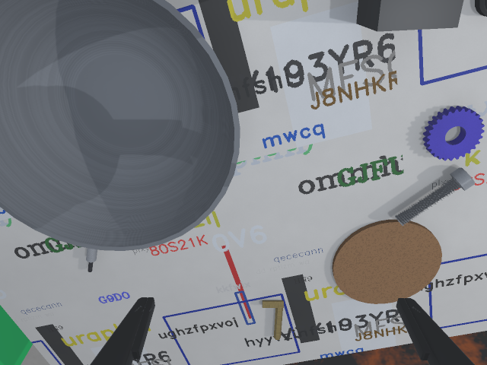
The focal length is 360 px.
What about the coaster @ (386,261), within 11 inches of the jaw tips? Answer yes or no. yes
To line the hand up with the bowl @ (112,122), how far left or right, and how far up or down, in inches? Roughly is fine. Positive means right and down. -4, -1
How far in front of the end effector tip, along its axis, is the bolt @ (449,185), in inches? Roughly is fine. 6
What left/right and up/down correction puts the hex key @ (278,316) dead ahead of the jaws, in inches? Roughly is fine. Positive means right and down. +1, +7
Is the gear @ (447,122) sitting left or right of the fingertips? right
